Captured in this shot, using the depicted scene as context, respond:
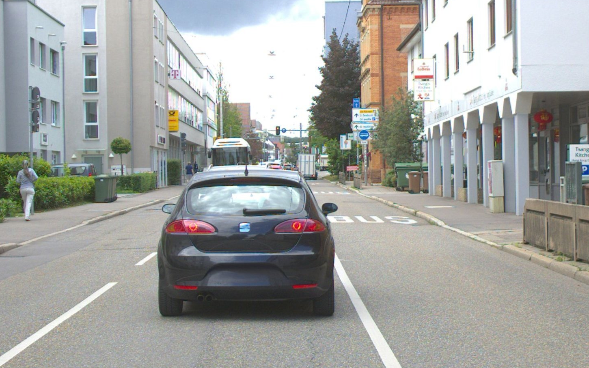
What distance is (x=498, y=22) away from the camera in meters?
41.0

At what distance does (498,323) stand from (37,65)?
183 feet

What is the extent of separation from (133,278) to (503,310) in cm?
608

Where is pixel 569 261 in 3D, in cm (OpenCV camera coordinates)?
(394, 110, 1992)

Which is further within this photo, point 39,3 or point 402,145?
point 402,145

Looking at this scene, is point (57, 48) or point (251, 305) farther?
point (57, 48)

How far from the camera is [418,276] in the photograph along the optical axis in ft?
61.8

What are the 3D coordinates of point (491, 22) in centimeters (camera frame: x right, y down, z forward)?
(596, -485, 4194)

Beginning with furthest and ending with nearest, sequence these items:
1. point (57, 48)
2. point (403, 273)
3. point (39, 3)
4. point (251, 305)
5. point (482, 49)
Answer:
point (57, 48)
point (39, 3)
point (482, 49)
point (403, 273)
point (251, 305)

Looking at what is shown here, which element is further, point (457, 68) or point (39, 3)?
point (39, 3)

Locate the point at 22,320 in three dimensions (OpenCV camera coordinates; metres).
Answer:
(-2.73, 1.37, 14.02)

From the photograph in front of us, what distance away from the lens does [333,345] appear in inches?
455

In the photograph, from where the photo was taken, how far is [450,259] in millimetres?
22170

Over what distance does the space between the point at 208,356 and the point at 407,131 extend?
62340mm

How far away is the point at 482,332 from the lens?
12625 mm

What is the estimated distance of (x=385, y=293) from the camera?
16.4 meters

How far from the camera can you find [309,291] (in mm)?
12806

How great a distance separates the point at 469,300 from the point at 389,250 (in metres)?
8.85

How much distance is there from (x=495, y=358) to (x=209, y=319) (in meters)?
3.52

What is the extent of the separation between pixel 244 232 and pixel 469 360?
113 inches

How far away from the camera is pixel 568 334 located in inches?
494

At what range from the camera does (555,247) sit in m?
22.1

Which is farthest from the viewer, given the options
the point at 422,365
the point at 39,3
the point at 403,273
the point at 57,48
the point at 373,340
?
the point at 57,48
